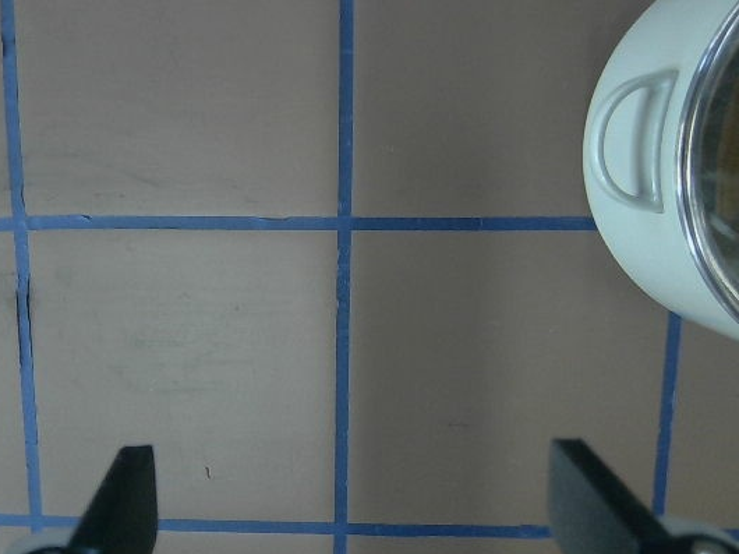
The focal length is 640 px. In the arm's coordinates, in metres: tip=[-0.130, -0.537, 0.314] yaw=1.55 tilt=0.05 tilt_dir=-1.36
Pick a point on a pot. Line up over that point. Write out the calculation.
Pot: at (663, 119)
Spot straight below the gripper: (335, 254)
Error right in the image ≈ 0.166 m
Error up in the image ≈ 0.089 m
Image right, in the arm's axes = (cos(yaw), sin(yaw)) = (cos(1.55), sin(1.55)) = (0.021, 1.000)
Image up, in the arm's axes = (-sin(yaw), cos(yaw)) = (-1.000, 0.021)
Move = error right × image right + error up × image up = 0.166 × (0.021, 1.000) + 0.089 × (-1.000, 0.021) = (-0.086, 0.168) m
New position = tip + move = (-0.130, -0.537) + (-0.086, 0.168) = (-0.216, -0.369) m
Length of the move = √((-0.086)² + 0.168²) = 0.189 m
Lined up before moving (within 0.02 m)? 0.189 ≥ 0.02, so no
